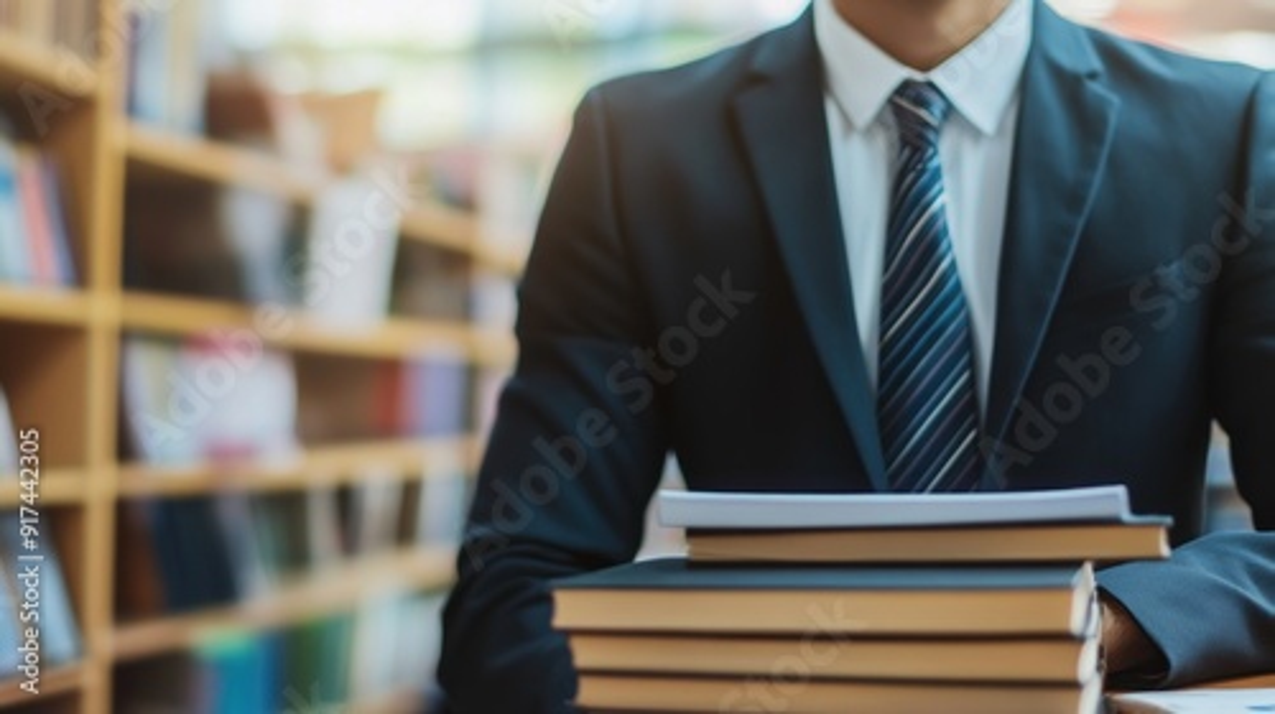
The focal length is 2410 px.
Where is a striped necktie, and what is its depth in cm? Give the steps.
Pixel: (924, 317)
Edge pixels: (914, 82), (934, 490)
Size in pixels = √((934 − 914)² + (490 − 82)²) = 408 px
Real size ≈ 26.0 cm
Distance from the camera = focal length × real size ÷ size in pixels = 2410 × 26.0 ÷ 408 = 153.6 cm
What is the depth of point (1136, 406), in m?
1.573
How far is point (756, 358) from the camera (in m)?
1.602
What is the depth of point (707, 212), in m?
1.637
